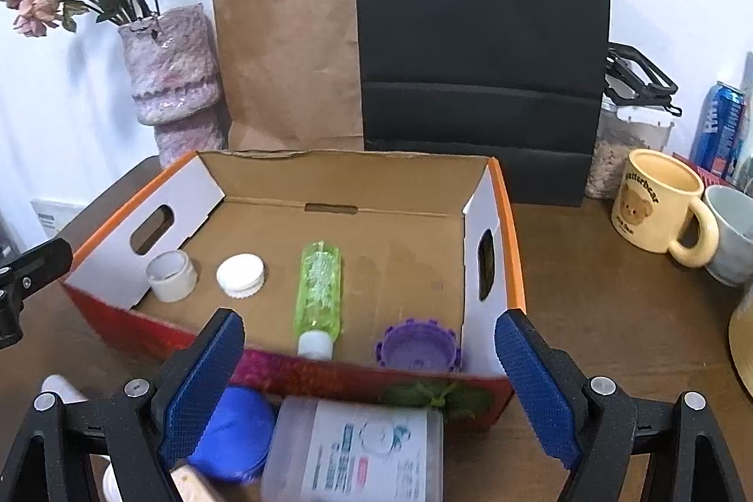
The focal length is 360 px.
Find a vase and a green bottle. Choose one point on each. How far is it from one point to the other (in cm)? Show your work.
Vase: pixel (169, 54), depth ≈ 37.2 cm
Green bottle: pixel (321, 265), depth ≈ 26.7 cm
Offset across the image ≈ 31.7 cm
Depth offset = 37.2 - 26.7 = 10.5 cm
Straight-line distance = √(offset across the image² + depth offset²) = √(31.7² + 10.5²) = 33.4 cm
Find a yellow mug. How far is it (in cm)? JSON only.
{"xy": [660, 192], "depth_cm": 26.3}
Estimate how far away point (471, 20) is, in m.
0.299
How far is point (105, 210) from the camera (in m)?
0.424
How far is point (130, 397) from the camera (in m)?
0.061
